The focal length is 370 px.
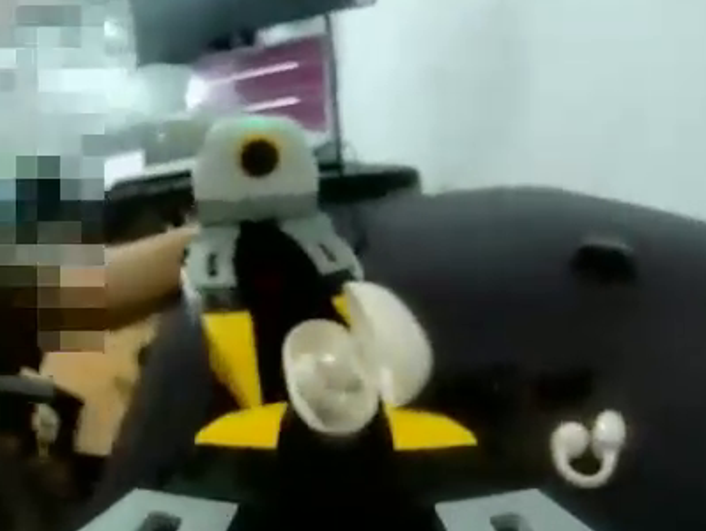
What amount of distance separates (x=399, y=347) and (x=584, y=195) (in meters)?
0.679

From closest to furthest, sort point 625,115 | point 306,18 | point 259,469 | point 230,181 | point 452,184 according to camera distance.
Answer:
point 259,469 → point 230,181 → point 625,115 → point 306,18 → point 452,184

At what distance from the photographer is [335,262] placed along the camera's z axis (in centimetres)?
20.4

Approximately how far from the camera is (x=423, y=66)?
115.4cm

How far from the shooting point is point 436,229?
45.0 cm

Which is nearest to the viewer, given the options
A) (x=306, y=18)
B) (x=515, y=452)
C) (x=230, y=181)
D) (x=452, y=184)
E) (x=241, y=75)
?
(x=515, y=452)

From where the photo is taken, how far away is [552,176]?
0.732 metres

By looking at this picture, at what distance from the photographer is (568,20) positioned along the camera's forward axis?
523mm

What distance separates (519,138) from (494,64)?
206mm

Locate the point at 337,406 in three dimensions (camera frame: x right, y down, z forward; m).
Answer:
(-0.005, 0.045, 0.114)

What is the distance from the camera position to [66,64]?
1.814 meters

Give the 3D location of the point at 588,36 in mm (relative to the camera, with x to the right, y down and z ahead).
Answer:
(444, -410, 495)

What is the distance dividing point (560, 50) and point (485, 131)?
368mm

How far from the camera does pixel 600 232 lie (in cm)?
37.2

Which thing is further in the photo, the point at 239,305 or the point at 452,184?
the point at 452,184

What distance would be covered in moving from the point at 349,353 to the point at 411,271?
0.193 metres

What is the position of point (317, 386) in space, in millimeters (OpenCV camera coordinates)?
(-11, 41, 120)

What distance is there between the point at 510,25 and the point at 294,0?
50.0 centimetres

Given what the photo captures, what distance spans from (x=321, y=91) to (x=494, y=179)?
54.3 cm

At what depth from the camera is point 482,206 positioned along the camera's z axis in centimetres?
58.2

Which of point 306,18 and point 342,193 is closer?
point 306,18

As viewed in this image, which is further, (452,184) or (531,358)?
(452,184)

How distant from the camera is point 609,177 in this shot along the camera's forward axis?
0.568 m
